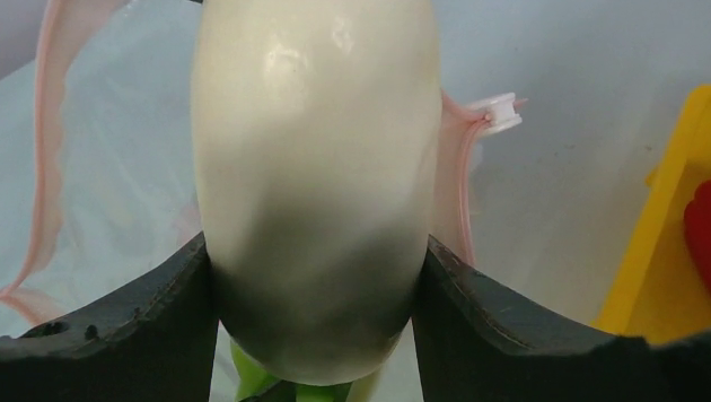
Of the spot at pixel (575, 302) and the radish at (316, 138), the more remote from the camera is the spot at pixel (575, 302).
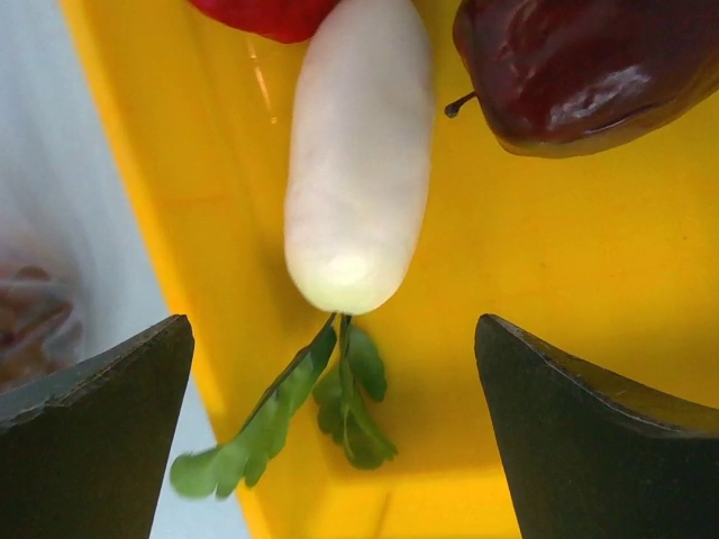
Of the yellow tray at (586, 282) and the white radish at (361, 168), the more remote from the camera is the yellow tray.
